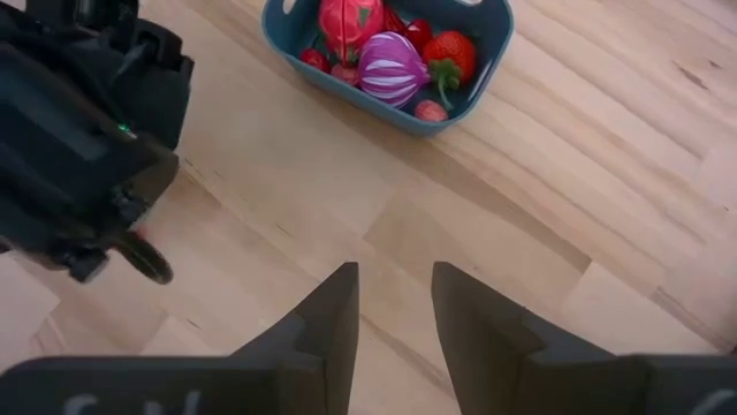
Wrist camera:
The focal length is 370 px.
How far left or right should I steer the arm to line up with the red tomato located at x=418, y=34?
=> With respect to the gripper tips, the lateral displacement of the red tomato located at x=418, y=34 is 1.1in right.
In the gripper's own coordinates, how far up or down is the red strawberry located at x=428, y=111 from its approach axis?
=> The up/down offset of the red strawberry located at x=428, y=111 from the tool axis, in gripper coordinates, is 1.1in up.
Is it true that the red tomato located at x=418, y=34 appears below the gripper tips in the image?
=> No.
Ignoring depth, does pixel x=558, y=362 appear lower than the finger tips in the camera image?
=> Yes.
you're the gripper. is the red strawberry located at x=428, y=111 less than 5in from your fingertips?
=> No
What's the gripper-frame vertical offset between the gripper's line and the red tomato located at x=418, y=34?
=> The gripper's vertical error to the red tomato located at x=418, y=34, expressed in its own frame, is 3.2in up.
